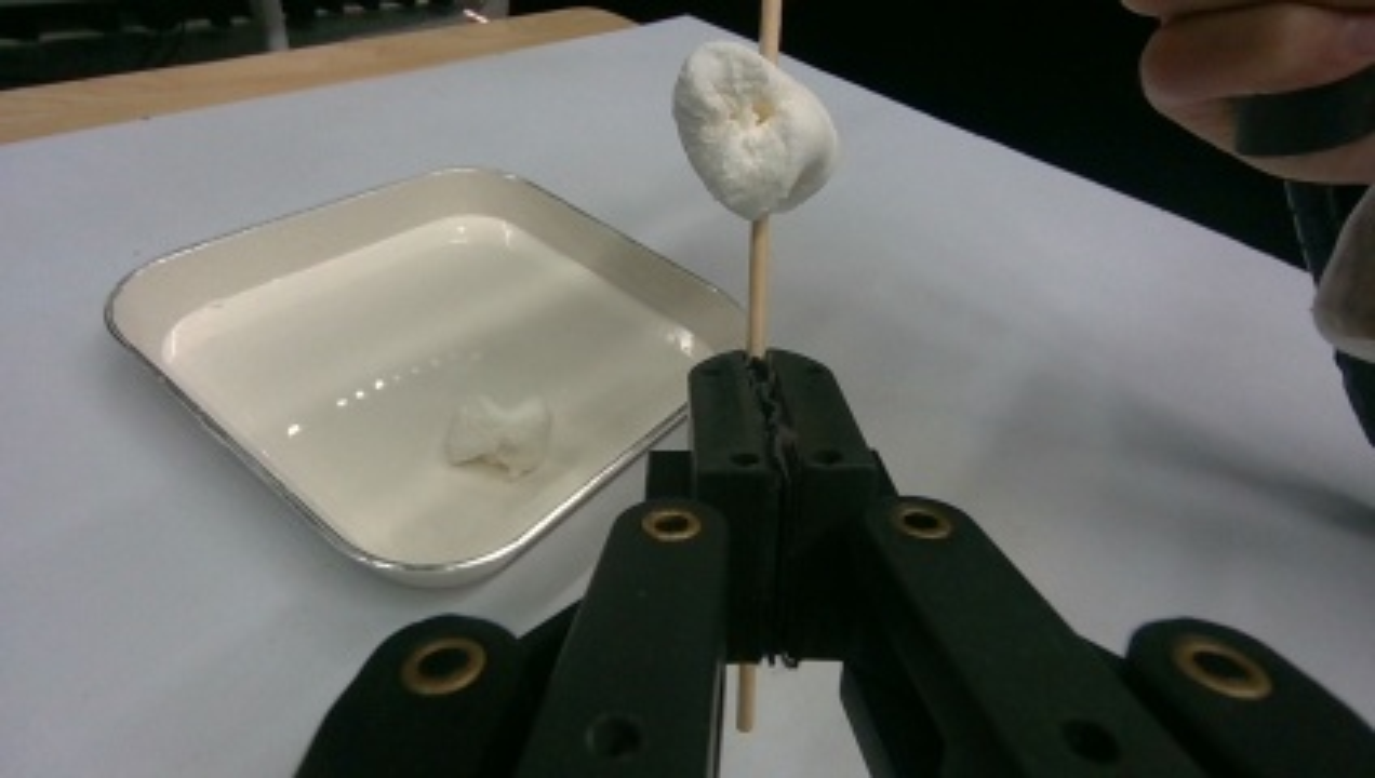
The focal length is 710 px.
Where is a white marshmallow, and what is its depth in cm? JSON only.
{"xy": [497, 436], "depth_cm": 18.5}
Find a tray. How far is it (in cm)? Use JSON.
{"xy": [442, 290], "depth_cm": 25.2}
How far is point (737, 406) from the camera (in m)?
0.095
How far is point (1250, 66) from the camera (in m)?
0.144
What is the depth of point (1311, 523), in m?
0.250
